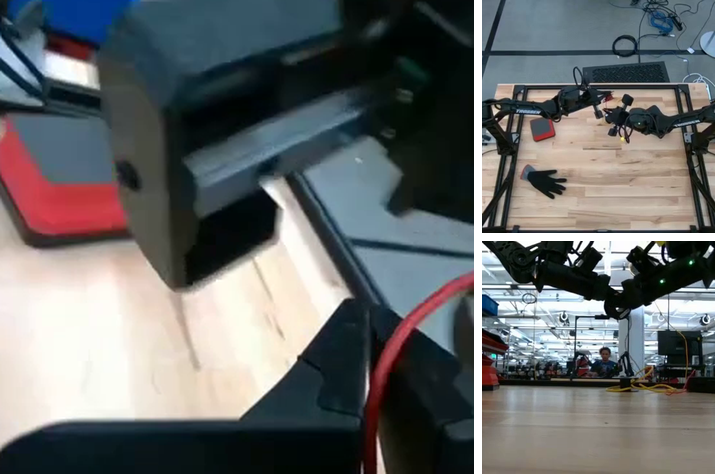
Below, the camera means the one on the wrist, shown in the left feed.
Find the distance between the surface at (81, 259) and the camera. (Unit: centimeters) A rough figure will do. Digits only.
38
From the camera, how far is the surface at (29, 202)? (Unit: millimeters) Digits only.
372
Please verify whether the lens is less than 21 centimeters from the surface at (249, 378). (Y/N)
N
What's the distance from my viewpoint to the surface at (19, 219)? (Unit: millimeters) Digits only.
380
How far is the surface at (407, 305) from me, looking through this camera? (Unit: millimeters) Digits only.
1831
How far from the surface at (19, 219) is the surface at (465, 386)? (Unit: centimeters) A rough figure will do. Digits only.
37
